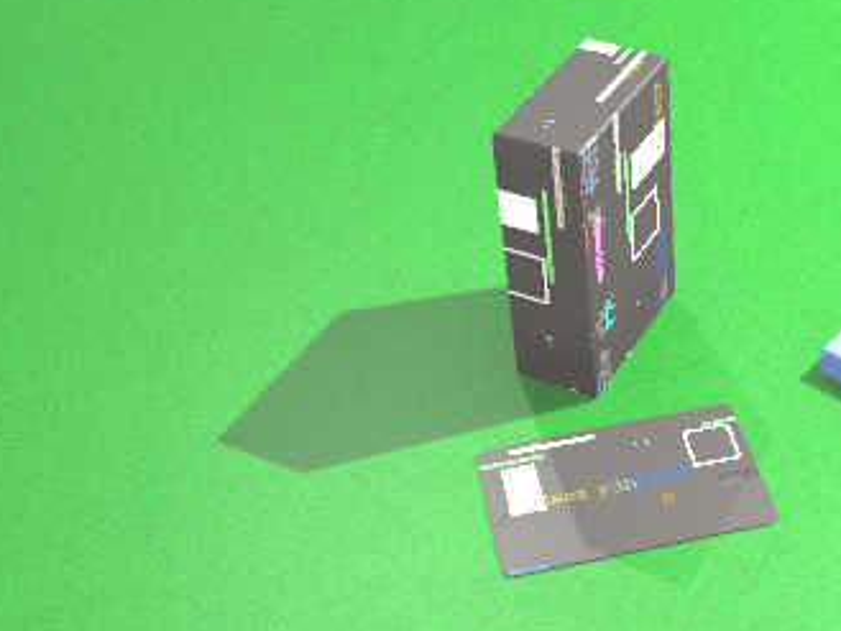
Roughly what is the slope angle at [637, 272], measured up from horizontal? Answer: 90 degrees
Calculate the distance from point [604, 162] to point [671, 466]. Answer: 4 inches
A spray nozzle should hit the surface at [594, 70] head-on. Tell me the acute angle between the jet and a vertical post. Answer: 0 degrees
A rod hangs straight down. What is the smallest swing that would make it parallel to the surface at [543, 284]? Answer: 0 degrees
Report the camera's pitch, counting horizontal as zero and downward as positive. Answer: 40 degrees
